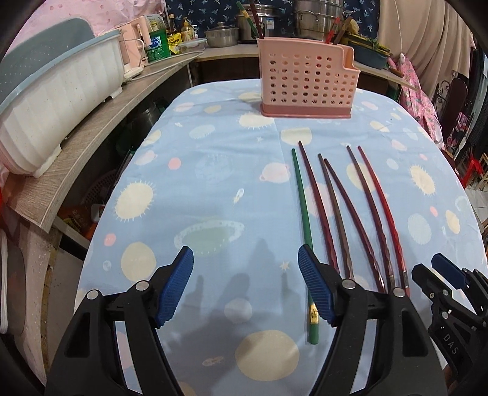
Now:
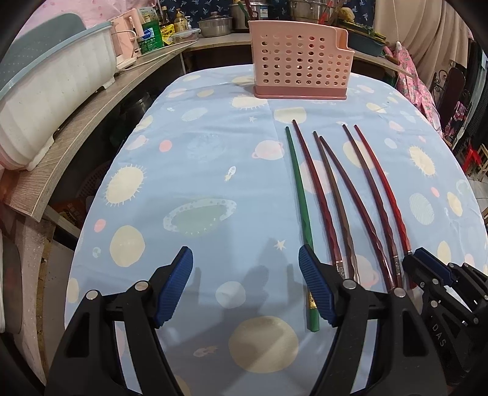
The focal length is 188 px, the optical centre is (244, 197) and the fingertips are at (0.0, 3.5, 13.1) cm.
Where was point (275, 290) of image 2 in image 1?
[279, 307]
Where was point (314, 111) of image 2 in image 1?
[320, 132]
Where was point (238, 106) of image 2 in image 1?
[246, 125]
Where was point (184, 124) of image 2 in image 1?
[193, 141]
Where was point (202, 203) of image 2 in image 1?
[212, 224]
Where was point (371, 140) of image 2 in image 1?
[373, 161]
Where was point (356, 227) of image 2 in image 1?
[356, 249]
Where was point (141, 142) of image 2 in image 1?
[150, 157]
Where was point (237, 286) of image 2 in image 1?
[244, 304]
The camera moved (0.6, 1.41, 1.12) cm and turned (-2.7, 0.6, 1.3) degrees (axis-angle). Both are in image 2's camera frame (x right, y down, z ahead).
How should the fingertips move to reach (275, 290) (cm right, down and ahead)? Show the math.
In image 1: (279, 307)
Lens distortion: too large to triangulate
Depth by eye: about 13.6 cm
Right of the camera: about 2.5 cm
Down from the camera: about 7.5 cm
Offset = (right, down, depth) - fingertips = (2.5, 7.5, 13.6) - (0.0, 3.5, 13.1) = (2.5, 4.0, 0.5) cm
Between the fingers? no
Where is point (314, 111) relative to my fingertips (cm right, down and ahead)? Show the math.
In image 1: (320, 132)
Lens distortion: too large to triangulate
Depth by eye: about 26.4 cm
Right of the camera: about 11.3 cm
Down from the camera: about -13.7 cm
Offset = (right, down, depth) - fingertips = (11.3, -13.7, 26.4) - (0.0, 3.5, 13.1) = (11.3, -17.2, 13.3) cm
Between the fingers? no
